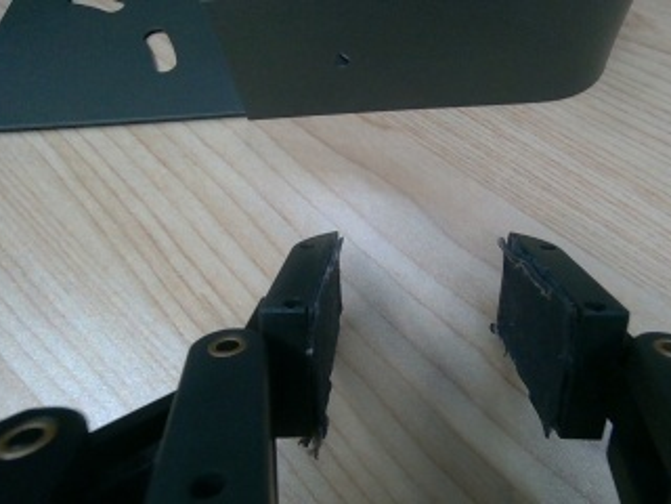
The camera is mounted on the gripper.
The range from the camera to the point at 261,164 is 139 mm.
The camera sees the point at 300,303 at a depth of 73 mm.
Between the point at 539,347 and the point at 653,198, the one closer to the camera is the point at 539,347.
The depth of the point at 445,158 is 132 mm.
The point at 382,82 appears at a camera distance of 133 mm.
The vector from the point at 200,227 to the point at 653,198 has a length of 126 mm.
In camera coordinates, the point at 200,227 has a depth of 131 mm.
